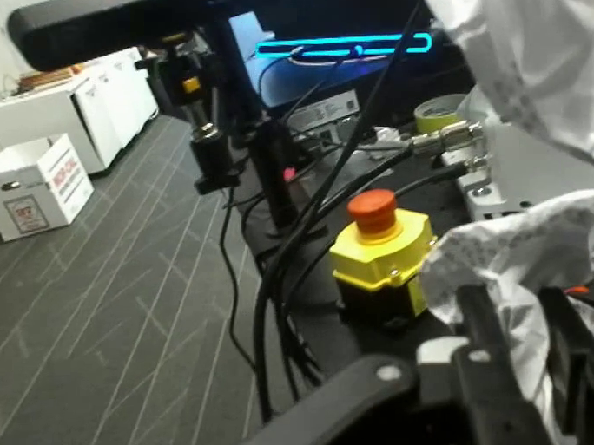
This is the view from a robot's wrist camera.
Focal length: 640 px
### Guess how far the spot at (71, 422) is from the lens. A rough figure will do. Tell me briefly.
About 1.8 metres from the camera.

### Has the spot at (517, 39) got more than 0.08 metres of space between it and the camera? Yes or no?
Yes

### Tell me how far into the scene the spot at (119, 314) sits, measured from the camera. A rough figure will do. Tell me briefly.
About 2.2 metres.

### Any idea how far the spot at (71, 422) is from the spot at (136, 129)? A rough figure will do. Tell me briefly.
Best guess: 2.6 metres.

